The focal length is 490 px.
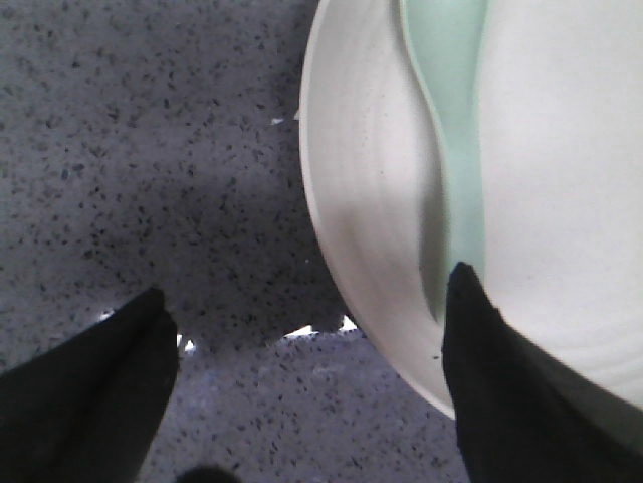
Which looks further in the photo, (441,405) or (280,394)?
(280,394)

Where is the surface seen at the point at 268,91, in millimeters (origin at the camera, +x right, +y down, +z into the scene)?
(-20, -48, 185)

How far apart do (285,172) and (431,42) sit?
2.81 inches

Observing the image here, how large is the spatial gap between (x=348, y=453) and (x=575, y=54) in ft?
0.600

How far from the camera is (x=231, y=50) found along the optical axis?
183mm

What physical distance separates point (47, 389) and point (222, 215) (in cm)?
11.4

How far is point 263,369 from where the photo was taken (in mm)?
185

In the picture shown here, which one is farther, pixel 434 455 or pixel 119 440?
pixel 434 455

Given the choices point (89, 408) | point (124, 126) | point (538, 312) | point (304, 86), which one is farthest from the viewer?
point (538, 312)

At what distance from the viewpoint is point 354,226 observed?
0.176m

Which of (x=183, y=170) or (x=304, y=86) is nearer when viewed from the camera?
(x=304, y=86)

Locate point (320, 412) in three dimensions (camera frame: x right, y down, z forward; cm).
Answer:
(-0.1, 7.3, 18.9)

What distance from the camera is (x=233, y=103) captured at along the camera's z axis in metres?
0.183

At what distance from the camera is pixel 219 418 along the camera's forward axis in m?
0.183

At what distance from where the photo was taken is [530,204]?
0.658 feet

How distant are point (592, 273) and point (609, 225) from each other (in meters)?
0.021

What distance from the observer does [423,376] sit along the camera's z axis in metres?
0.166

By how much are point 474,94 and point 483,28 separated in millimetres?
28

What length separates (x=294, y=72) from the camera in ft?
0.613

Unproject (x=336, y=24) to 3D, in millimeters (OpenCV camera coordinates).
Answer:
(4, -64, 163)

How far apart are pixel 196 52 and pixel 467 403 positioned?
0.487ft

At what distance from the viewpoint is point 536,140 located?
0.201 meters

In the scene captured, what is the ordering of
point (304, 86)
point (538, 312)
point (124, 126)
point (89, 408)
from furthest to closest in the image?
point (538, 312)
point (124, 126)
point (304, 86)
point (89, 408)
